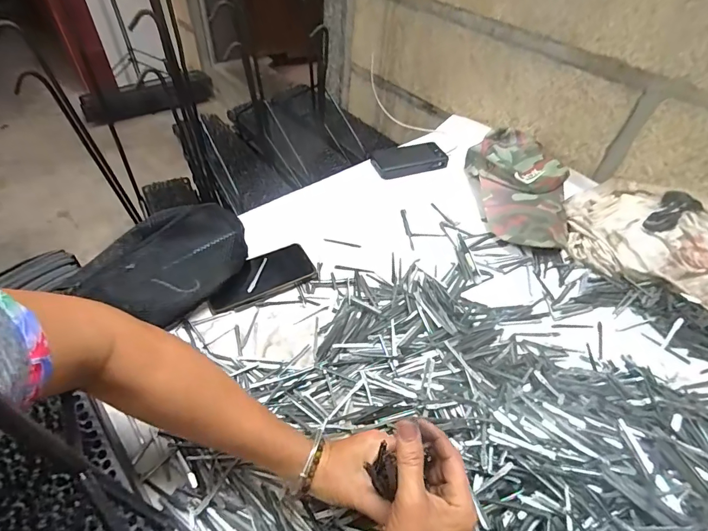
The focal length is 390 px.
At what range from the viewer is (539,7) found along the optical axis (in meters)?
0.810

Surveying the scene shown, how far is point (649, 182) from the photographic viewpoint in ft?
2.563

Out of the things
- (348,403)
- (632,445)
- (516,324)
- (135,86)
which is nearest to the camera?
(632,445)

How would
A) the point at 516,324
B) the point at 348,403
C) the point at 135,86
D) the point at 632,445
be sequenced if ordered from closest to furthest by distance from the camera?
the point at 632,445, the point at 348,403, the point at 516,324, the point at 135,86

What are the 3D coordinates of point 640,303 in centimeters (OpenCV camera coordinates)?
(45.2, 5.9, 62.1)

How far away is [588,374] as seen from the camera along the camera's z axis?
1.581 ft

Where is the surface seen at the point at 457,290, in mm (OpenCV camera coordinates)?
(165, 39, 628)

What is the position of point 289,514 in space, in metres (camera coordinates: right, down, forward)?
(-0.067, 0.256, 0.405)

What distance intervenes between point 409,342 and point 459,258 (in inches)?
8.19

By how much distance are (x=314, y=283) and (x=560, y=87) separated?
0.678m

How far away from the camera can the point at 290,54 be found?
6.923 feet

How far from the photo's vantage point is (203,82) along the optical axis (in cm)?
208.9

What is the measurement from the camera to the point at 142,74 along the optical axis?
6.716ft

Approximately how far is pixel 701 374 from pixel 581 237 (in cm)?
27.1

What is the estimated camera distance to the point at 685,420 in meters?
0.432

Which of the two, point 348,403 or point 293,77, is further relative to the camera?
point 293,77

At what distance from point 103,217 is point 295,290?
1432 mm

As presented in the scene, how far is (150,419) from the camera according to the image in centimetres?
32.5

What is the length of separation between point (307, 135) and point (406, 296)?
32.84 inches

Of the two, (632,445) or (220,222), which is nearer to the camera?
(632,445)

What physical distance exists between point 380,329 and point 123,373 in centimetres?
33.8

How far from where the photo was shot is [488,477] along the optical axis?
0.414 m

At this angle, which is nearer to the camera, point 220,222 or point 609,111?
point 220,222
